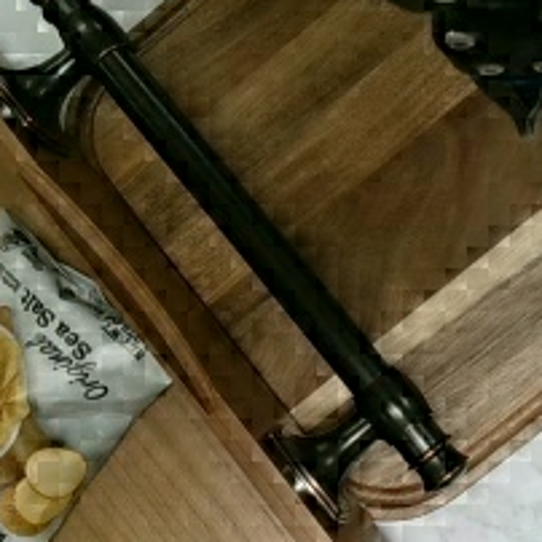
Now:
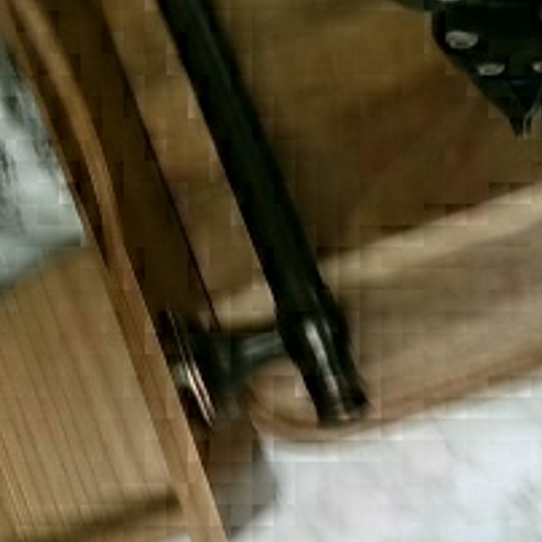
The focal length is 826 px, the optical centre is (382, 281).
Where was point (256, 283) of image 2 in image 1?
[322, 380]
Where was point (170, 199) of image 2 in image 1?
[224, 332]
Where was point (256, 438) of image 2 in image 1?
[368, 517]
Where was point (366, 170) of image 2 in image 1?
[385, 251]
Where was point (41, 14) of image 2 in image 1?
[78, 216]
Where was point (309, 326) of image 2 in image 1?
[390, 404]
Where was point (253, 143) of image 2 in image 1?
[289, 264]
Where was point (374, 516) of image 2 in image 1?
out of view
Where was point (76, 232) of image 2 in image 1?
[158, 388]
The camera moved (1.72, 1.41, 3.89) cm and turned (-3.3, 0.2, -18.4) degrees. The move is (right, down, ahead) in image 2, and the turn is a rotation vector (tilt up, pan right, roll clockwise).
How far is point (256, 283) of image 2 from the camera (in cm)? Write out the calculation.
Match in image 1: (322, 380)
Lens distortion: small
With the camera's turn undone = (322, 380) rotated by (3.3, -0.2, 18.4) degrees = (299, 309)
Shift in x = 299 - 256 = 43 px
Pixels from centre = 299 - 382 = -83 px
Depth = (focal length × move right - pixels from centre × move ahead) / shift = (826 × 1.72 - (-83) × 3.89) / 43 = (1420.72 - (-322.87)) / 43 = 1743.59 / 43 = 40.5 cm
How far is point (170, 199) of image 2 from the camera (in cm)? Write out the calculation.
Match in image 1: (224, 332)
Lens distortion: small
With the camera's turn undone = (224, 332) rotated by (3.3, -0.2, 18.4) degrees = (221, 232)
Shift in x = 221 - 170 = 51 px
Pixels from centre = 221 - 382 = -161 px
Depth = (focal length × move right - pixels from centre × move ahead) / shift = (826 × 1.72 - (-161) × 3.89) / 51 = (1420.72 - (-626.29)) / 51 = 2047.01 / 51 = 40.1 cm
